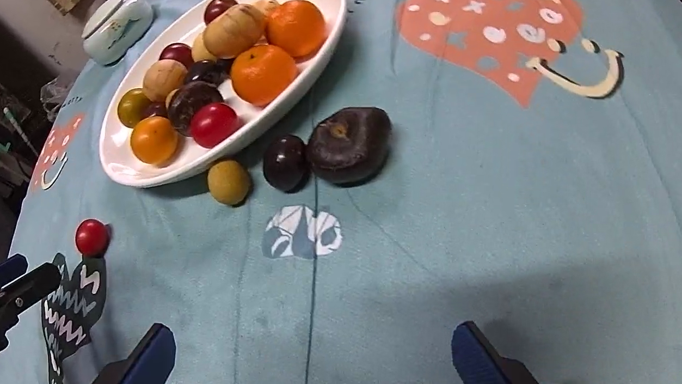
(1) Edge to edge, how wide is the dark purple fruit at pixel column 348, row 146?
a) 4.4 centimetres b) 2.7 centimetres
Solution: a
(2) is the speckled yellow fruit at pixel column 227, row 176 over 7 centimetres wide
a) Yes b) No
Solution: b
